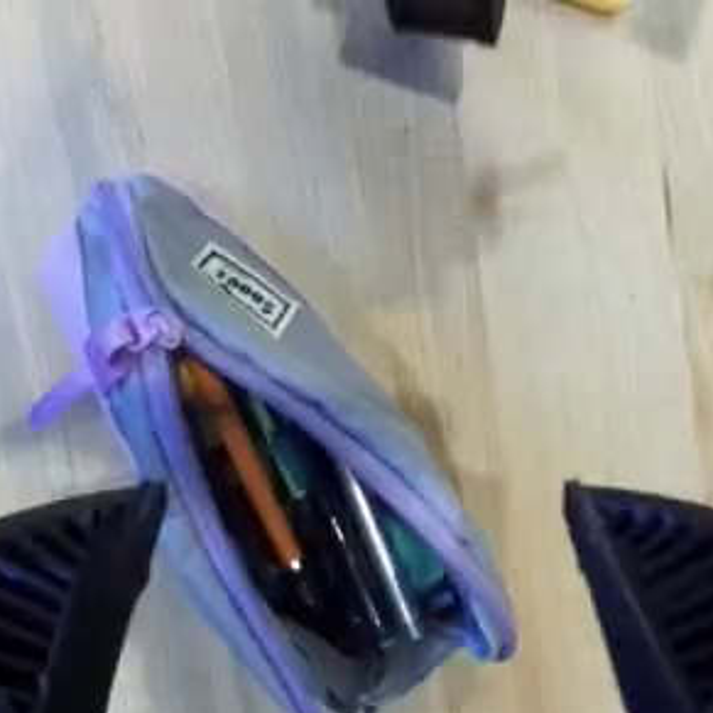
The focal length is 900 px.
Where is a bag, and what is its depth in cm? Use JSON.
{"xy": [180, 314], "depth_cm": 27.9}
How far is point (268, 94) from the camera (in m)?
0.361
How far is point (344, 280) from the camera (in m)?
0.375
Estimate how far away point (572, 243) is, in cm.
39.0
